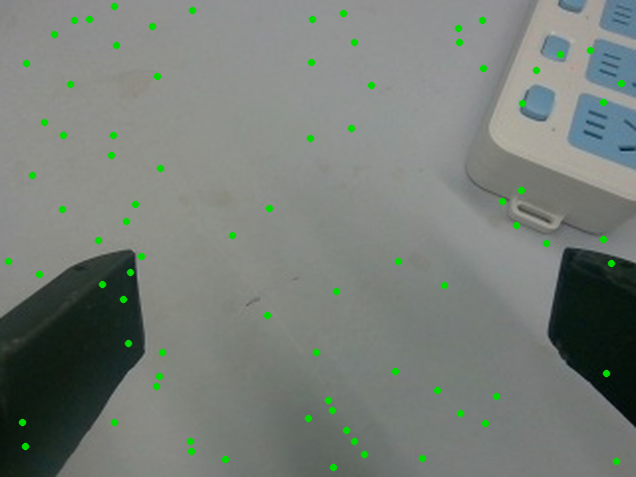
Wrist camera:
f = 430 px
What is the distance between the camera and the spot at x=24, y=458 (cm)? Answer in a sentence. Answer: Measured from the camera, the spot at x=24, y=458 is 6.0 centimetres away.
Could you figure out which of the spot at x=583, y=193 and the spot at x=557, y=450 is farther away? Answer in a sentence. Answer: Of the pair the spot at x=583, y=193 and the spot at x=557, y=450, the one farther out is the spot at x=583, y=193.
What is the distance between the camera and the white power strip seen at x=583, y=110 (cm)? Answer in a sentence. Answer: The image puts the white power strip seen at x=583, y=110 at a depth of 18.7 centimetres.
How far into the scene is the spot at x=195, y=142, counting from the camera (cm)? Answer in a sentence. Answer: From the lens, the spot at x=195, y=142 is about 20.3 centimetres away.
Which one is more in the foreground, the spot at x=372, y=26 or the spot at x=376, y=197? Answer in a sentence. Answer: Between the spot at x=372, y=26 and the spot at x=376, y=197, the one that comes first in depth is the spot at x=376, y=197.
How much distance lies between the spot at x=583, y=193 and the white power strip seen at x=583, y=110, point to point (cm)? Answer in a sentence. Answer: The distance from the spot at x=583, y=193 to the white power strip seen at x=583, y=110 is 4.0 centimetres.
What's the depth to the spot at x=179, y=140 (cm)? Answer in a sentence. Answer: Relative to the camera, the spot at x=179, y=140 sits at a depth of 20.3 centimetres.
